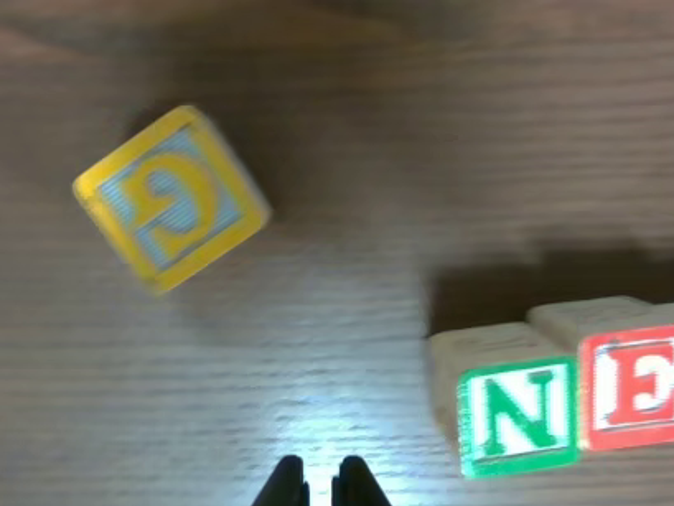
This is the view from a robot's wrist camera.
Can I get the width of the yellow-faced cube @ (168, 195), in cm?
roughly 3.2 cm

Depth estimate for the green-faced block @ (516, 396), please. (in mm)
roughly 127 mm

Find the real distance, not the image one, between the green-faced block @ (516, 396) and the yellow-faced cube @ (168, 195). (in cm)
roughly 9.2 cm

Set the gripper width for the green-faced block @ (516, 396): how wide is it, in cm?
roughly 2.8 cm

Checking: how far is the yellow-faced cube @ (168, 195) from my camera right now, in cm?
roughly 11.3 cm

